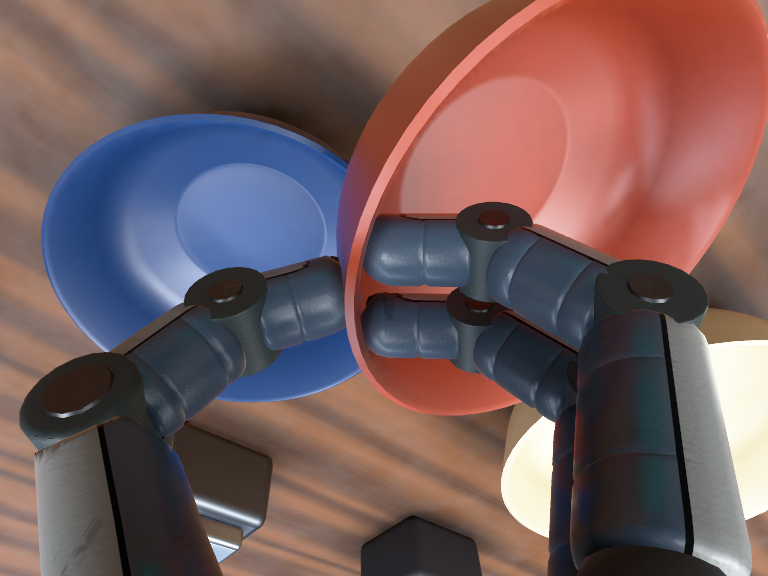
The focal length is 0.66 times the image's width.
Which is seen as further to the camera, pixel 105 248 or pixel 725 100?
pixel 105 248

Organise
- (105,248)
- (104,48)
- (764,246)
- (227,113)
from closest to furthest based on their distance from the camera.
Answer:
(227,113) → (104,48) → (105,248) → (764,246)

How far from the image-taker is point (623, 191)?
15.3 centimetres

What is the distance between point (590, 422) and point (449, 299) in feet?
0.157

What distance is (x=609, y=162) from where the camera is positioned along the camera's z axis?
14.9 cm

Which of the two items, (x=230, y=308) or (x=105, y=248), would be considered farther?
(x=105, y=248)

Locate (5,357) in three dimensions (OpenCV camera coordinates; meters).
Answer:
(-0.227, 0.042, 0.309)

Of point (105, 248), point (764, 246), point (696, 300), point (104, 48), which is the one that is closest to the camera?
point (696, 300)

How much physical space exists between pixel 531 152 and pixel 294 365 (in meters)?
0.176

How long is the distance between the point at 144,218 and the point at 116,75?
0.062 metres

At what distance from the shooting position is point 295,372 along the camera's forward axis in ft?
0.885

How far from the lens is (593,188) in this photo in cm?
15.4

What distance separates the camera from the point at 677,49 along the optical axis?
116 millimetres

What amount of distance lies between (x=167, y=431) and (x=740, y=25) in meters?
0.130

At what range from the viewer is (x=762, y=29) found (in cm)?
10.0

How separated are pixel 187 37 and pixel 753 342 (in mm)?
278

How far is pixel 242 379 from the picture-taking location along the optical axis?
26.9 centimetres

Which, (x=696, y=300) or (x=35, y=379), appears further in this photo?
(x=35, y=379)

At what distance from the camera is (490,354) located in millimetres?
98

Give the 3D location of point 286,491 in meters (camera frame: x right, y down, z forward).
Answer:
(-0.078, 0.164, 0.416)

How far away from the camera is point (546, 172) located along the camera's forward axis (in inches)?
5.84

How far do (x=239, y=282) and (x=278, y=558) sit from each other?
0.473 meters

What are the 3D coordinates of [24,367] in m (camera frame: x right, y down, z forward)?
(-0.219, 0.048, 0.315)
